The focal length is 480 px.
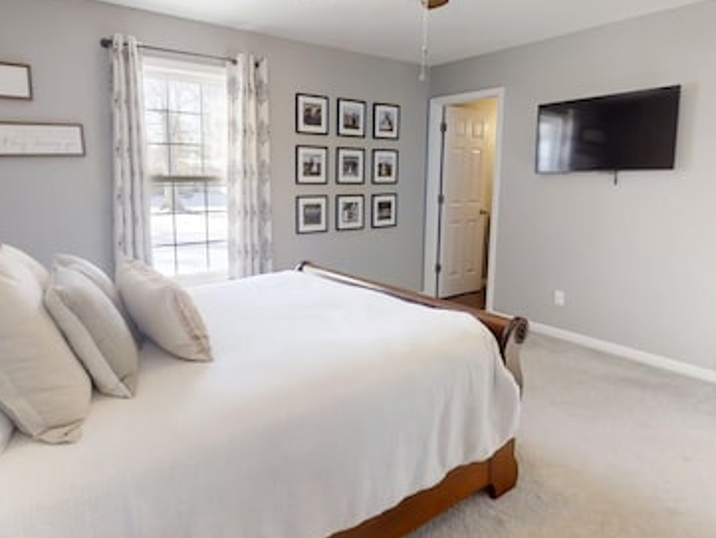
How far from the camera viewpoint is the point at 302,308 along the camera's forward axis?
2163 mm

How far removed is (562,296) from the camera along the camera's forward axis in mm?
4055

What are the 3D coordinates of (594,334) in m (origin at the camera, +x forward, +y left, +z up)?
(3.90, -1.79, -0.49)

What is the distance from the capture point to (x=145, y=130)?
3.08 meters

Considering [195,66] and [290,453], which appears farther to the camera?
[195,66]

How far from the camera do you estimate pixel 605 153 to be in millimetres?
3542

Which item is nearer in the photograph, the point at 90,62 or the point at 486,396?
the point at 486,396

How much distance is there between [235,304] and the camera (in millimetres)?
2200

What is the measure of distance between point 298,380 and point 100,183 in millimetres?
2356

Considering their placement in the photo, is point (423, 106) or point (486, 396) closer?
point (486, 396)

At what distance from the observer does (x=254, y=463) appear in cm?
125

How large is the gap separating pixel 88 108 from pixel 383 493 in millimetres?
2826

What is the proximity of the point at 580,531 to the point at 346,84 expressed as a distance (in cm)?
351

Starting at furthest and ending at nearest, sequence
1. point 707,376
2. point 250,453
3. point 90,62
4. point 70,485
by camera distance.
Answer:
point 707,376 → point 90,62 → point 250,453 → point 70,485

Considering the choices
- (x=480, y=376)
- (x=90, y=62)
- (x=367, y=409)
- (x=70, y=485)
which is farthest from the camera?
(x=90, y=62)

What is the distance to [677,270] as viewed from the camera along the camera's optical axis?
3433 mm

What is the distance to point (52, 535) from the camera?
96cm

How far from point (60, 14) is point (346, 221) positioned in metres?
2.62

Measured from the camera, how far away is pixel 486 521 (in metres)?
1.96

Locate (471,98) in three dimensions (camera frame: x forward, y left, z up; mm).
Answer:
(4445, -1029, 1607)

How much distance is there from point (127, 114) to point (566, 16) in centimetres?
304

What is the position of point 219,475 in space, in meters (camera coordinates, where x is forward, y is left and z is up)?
(1.19, 0.35, -0.50)

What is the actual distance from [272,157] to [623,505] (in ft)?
9.98
